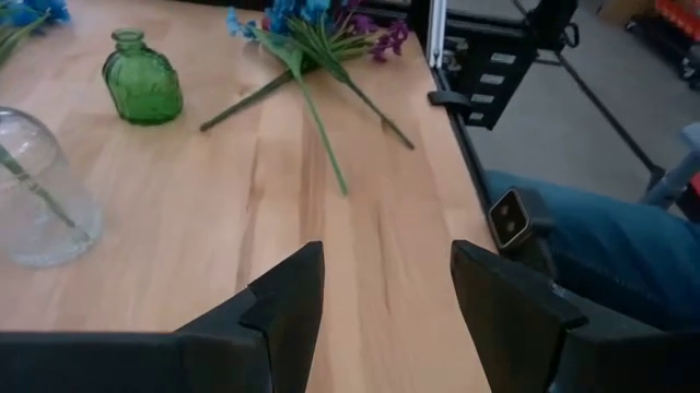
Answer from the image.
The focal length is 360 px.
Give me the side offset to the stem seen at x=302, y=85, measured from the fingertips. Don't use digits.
Seven centimetres to the left.
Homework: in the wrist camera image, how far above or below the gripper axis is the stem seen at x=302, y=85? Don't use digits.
Four centimetres up.
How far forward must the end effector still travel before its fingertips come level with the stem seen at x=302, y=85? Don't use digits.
Thirty-seven centimetres.
